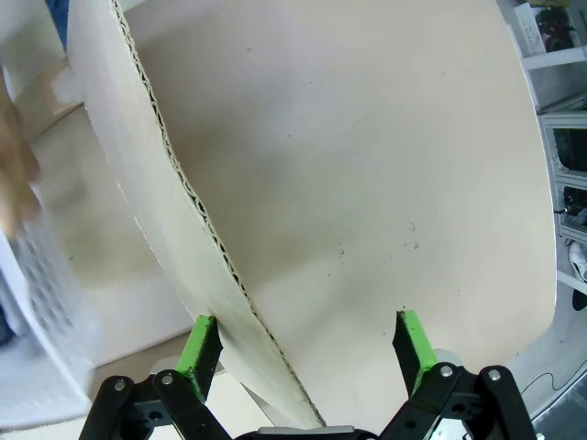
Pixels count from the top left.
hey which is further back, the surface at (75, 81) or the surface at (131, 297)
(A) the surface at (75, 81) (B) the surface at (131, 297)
B
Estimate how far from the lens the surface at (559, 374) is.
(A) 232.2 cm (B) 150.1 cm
B
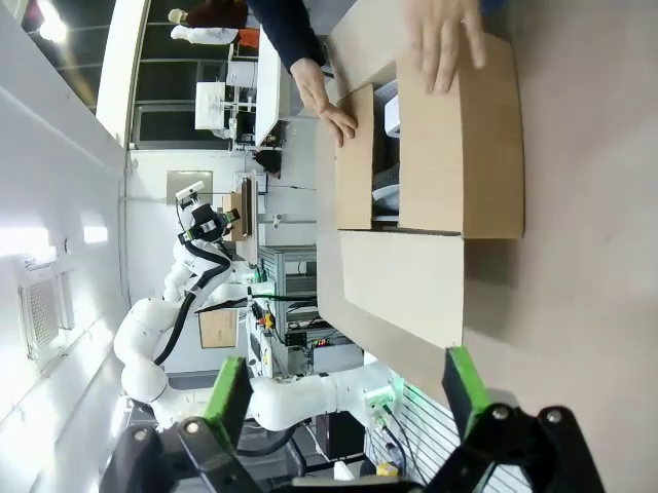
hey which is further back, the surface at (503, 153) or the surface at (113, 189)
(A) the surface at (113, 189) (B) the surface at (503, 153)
A
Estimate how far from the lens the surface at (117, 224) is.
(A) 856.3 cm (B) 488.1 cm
B
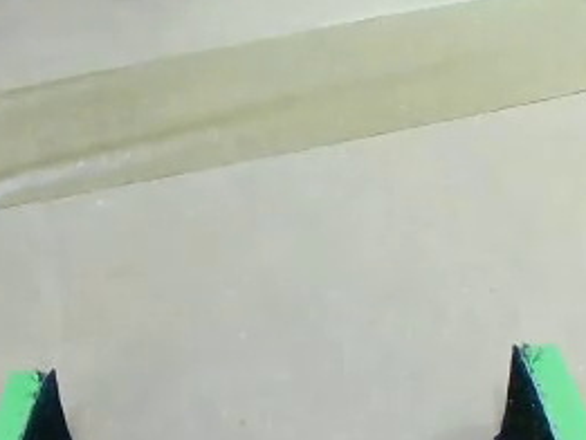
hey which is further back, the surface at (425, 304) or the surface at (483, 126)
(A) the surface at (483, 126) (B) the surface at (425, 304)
A
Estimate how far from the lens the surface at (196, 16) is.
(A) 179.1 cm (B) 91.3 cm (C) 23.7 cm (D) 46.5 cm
C
